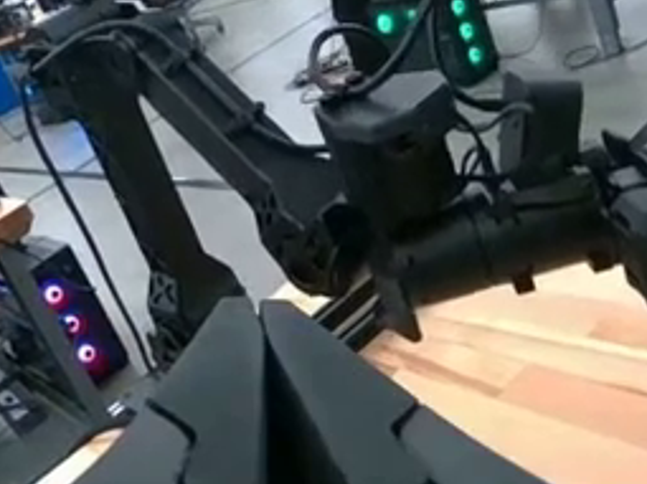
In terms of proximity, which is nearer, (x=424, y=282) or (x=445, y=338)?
(x=424, y=282)

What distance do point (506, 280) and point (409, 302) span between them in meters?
0.054

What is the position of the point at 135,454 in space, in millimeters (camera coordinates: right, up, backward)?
(-15, -17, -65)

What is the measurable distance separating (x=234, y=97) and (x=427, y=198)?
15.3 centimetres

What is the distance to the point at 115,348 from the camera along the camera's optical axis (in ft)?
8.825

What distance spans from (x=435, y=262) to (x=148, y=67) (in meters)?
0.224

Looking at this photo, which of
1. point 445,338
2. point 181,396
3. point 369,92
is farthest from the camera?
point 445,338

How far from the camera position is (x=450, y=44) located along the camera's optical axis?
381.0 cm

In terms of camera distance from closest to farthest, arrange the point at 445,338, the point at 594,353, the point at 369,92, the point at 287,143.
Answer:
the point at 369,92 → the point at 287,143 → the point at 594,353 → the point at 445,338

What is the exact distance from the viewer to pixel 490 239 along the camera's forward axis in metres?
0.471

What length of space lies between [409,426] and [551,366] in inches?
26.46

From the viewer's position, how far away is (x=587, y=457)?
24.56 inches

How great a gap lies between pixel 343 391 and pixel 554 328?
0.706m

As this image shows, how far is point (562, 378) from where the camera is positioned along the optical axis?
27.63 inches

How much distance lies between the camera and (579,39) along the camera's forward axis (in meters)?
3.726

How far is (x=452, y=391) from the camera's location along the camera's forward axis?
2.409 ft

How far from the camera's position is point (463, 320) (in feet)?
2.679

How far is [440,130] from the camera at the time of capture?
44.6cm

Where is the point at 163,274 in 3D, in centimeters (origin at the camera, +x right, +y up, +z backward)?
(-13.6, -2.8, -68.7)

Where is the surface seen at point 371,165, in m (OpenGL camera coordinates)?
(0.024, 0.041, -0.453)

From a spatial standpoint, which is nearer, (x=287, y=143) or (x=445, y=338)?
(x=287, y=143)

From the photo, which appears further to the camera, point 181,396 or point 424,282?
point 424,282

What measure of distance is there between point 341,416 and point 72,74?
548 millimetres
